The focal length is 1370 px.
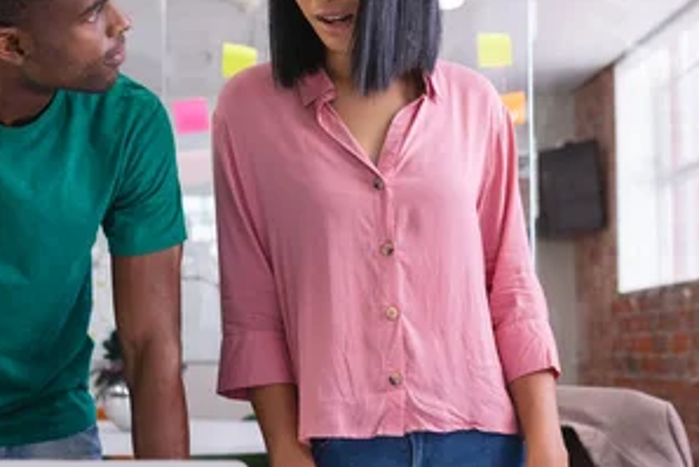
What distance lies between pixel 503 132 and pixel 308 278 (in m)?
0.34

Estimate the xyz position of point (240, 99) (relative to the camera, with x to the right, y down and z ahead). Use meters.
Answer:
(-0.14, -0.18, 1.79)

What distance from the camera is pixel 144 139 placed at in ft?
5.51

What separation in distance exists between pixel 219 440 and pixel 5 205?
172 centimetres

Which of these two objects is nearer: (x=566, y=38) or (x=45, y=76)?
(x=45, y=76)

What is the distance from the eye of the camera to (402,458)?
1.66m

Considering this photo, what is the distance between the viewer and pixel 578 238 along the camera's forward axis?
12.5 feet

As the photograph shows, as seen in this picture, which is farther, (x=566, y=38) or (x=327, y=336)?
(x=566, y=38)

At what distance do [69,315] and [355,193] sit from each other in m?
0.39

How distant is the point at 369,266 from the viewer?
1.69 m

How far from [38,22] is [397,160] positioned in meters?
0.47

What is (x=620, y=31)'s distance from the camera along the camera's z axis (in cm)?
383

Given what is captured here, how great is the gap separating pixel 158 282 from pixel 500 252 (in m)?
0.45

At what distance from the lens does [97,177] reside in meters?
1.65

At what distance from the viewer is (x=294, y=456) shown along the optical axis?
1639mm

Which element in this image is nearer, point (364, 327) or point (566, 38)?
point (364, 327)

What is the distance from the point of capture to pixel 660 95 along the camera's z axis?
12.6 feet

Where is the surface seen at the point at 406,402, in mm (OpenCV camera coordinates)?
(69, 205, 1656)

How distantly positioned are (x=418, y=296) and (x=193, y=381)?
2.13 metres

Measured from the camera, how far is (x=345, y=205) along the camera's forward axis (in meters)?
1.69

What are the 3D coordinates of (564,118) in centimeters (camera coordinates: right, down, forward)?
(59, -31, 378)
